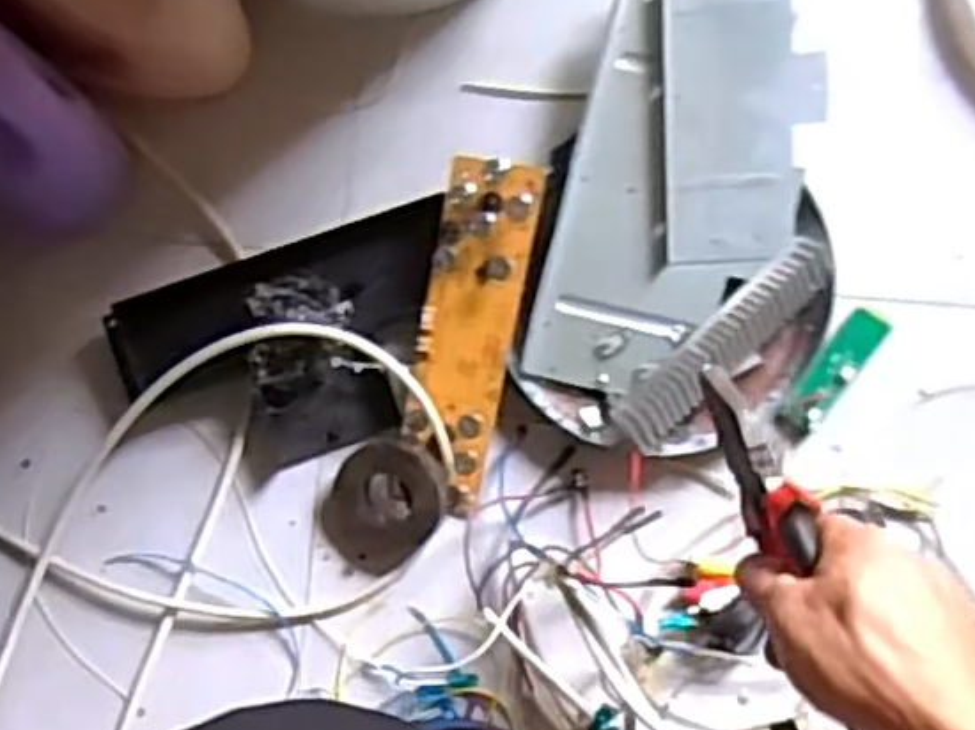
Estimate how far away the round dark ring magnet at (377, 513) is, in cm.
71.5
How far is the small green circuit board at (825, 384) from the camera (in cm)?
71.0
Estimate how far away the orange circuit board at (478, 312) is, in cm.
70.5
